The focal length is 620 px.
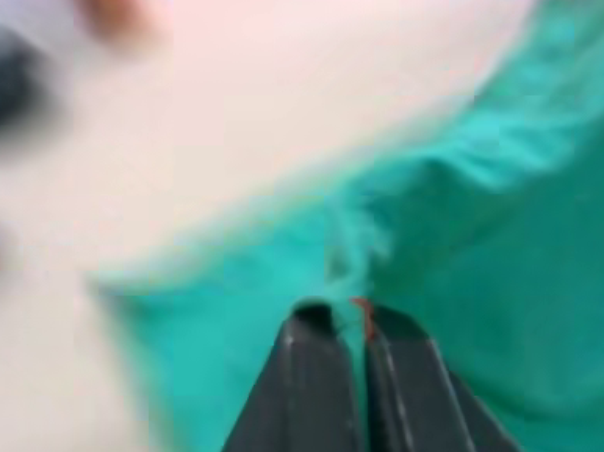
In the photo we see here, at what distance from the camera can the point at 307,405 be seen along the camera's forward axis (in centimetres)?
6.6

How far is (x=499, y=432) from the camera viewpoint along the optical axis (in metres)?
0.067

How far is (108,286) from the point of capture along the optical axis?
0.363 m

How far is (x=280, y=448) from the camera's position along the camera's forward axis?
63mm

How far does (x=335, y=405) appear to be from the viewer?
0.220ft

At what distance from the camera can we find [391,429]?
0.215 ft

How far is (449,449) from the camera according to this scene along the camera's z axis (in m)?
0.063

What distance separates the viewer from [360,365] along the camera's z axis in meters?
0.076
